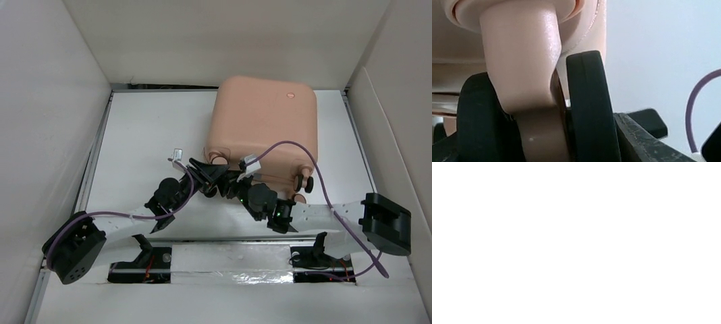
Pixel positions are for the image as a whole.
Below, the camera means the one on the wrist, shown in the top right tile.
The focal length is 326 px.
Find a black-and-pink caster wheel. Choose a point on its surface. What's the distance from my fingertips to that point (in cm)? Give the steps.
Where the fingertips would meet: at (554, 118), depth: about 14.9 cm
Black-and-pink caster wheel: at (590, 120), depth: about 9.5 cm
Ahead = object depth - fingertip depth = 9.5 - 14.9 = -5.4 cm
Right of the fingertips: about 1.3 cm
Down from the fingertips: about -0.5 cm
Distance = sqrt(ahead^2 + right^2 + down^2) = sqrt((-5.4)^2 + 1.3^2 + (-0.5)^2) = 5.6 cm
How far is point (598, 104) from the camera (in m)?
0.095
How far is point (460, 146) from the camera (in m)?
0.097
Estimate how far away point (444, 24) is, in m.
0.104
